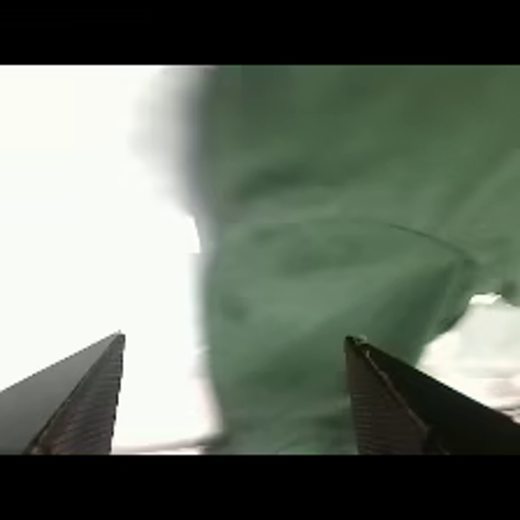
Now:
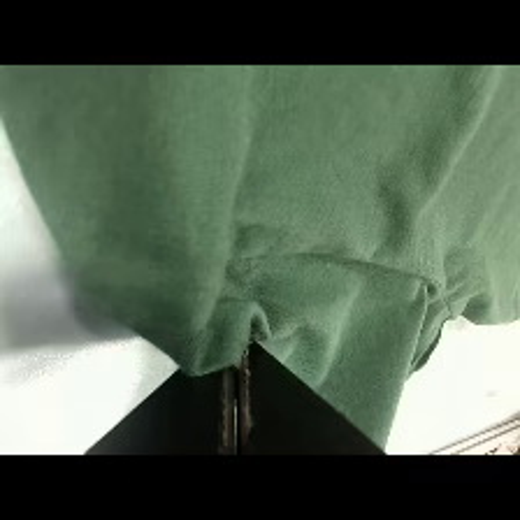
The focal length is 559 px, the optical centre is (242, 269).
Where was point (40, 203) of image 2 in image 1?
[214, 163]
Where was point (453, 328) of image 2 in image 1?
[480, 307]
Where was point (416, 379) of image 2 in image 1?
[440, 345]
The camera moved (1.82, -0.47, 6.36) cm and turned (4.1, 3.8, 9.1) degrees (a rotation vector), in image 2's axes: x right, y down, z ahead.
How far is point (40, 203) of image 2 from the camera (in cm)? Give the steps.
Same point in image 1: (214, 163)
Lens distortion: small
With the camera's turn undone = (214, 163) rotated by (-4.1, -3.8, -9.1) degrees = (164, 212)
Shift in x = 164 - 40 = 124 px
Pixels from centre = 164 - 242 = -78 px
Depth = (focal length * move right - pixels from centre * move ahead) / shift = (559 * 1.82 - (-78) * 6.36) / 124 = (1017.38 - (-496.08)) / 124 = 1513.46 / 124 = 12.2 cm
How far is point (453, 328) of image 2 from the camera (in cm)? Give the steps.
Same point in image 1: (480, 307)
Lens distortion: small
With the camera's turn undone = (480, 307) rotated by (-4.1, -3.8, -9.1) degrees = (445, 311)
Shift in y = 311 - 328 = -17 px
Pixels from centre = 311 - 269 = 42 px
Depth = (focal length * move down - pixels from centre * move ahead) / shift = (559 * (-0.47) - 42 * 6.36) / (-17) = (-262.73 - 267.12) / (-17) = -529.85 / (-17) = 31.2 cm
